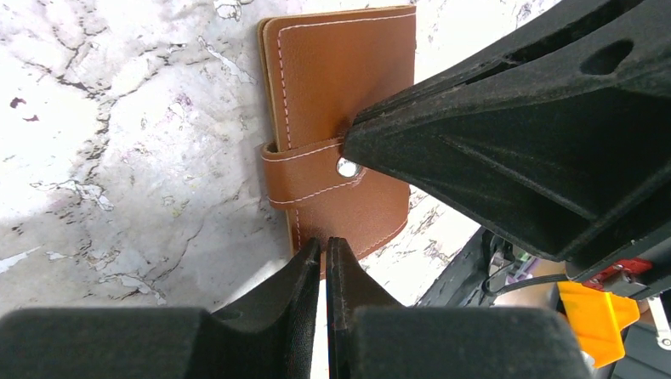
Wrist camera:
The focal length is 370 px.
the point at (66, 98) distance from the stitched strap at (305, 165): 0.071 m.
range the point at (14, 223) to the point at (105, 137): 0.030 m.
Euclidean distance the point at (198, 87) to the point at (560, 11): 0.105 m.
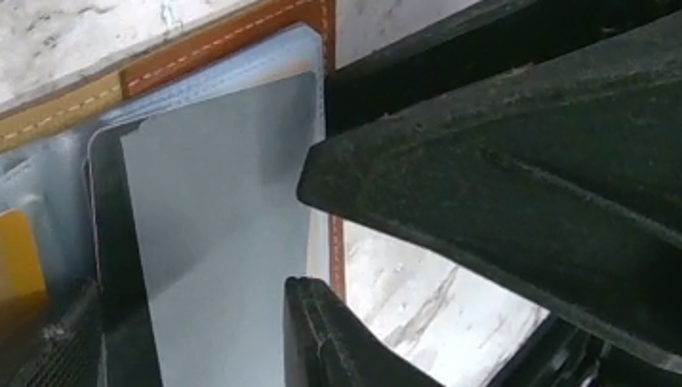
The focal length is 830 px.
the dark glossy card at (218, 239) distance from the point at (469, 16): 0.068 m.
range the point at (515, 37) to the point at (151, 6): 0.073 m.
Euclidean distance the point at (111, 378) to the point at (2, 346): 0.056 m.
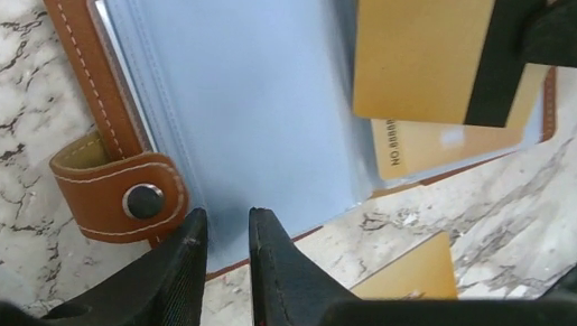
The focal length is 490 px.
the point at (68, 102) distance from the point at (193, 50): 0.037 m.
range the small brown leather card holder at (98, 50) to the point at (278, 130): 0.057 m.
Euclidean distance the point at (448, 164) to the point at (448, 156): 0.003 m.
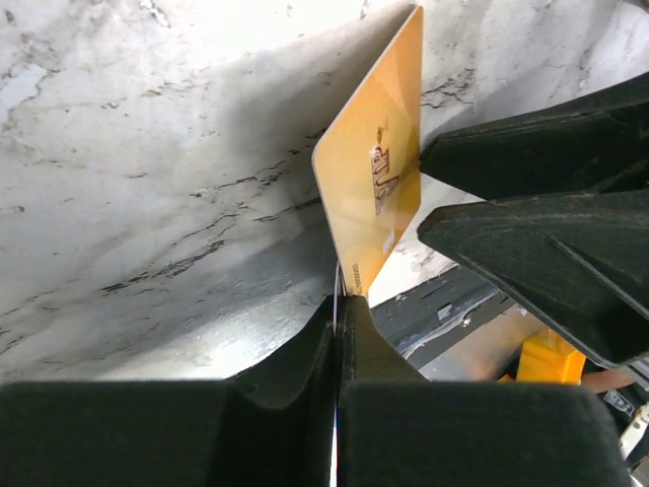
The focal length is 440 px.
the point at (249, 343) distance from the card at (376, 183): 0.078 m.
range the point at (590, 74) to the point at (542, 95): 0.044 m.
Euclidean distance the point at (12, 218) to the point at (290, 120): 0.059 m.
